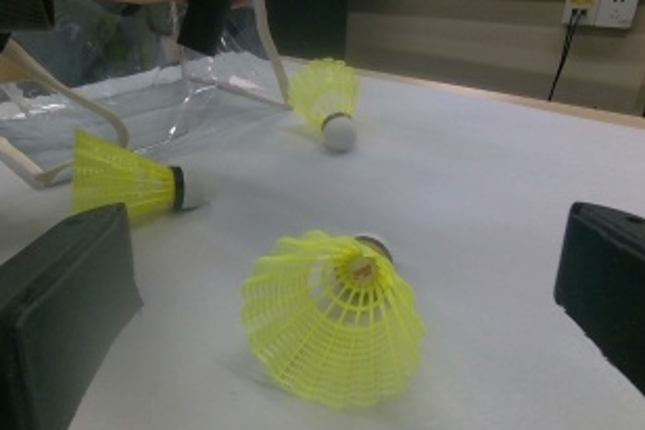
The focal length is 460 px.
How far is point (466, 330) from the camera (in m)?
0.191
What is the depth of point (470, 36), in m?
1.663
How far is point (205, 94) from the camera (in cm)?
51.9
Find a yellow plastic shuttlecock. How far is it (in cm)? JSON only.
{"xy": [332, 324], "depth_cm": 18.8}
